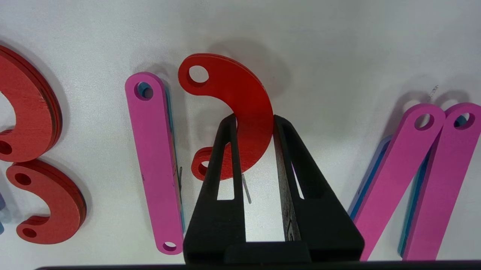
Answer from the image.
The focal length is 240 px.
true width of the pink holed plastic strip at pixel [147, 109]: 2.2 cm
